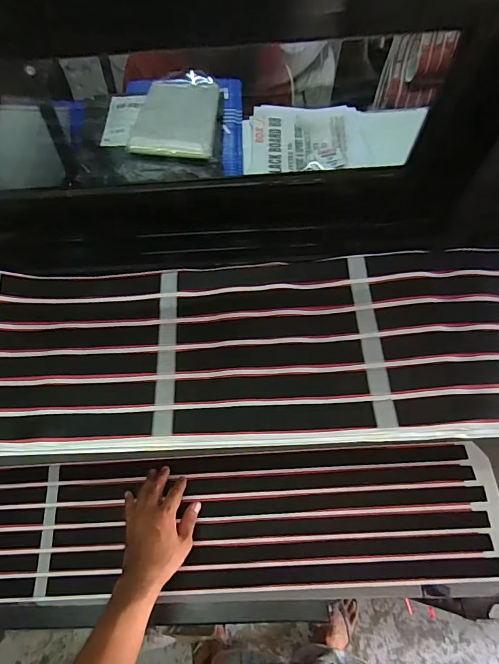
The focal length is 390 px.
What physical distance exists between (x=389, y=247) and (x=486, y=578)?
0.518 metres

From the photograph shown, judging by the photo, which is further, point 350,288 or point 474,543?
point 474,543

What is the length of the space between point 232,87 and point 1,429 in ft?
1.925

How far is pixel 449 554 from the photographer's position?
0.594 meters

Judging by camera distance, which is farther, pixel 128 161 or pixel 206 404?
pixel 128 161

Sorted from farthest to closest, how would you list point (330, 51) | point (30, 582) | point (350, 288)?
point (330, 51) → point (30, 582) → point (350, 288)

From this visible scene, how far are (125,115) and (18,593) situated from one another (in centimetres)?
71.6

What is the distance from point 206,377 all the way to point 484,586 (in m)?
0.547

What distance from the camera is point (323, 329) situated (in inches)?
17.12

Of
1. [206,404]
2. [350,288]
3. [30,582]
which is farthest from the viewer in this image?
[30,582]

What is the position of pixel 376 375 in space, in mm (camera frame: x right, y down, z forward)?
(128, 46, 397)

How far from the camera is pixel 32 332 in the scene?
0.438m

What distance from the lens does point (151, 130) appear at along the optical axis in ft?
1.601

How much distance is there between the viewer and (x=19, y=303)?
0.444m

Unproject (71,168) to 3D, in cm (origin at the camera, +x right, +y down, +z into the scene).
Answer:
(-19.5, -17.6, 42.8)

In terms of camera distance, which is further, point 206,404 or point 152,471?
point 152,471

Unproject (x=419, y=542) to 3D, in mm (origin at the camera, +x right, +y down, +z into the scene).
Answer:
(272, 340, 609)

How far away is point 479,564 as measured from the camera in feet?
1.920

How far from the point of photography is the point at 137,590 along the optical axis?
0.451 m

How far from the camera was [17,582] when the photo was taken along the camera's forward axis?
1.798 feet

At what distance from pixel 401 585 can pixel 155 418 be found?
0.499 meters

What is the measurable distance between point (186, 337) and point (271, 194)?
215 millimetres

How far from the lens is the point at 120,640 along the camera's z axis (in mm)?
393
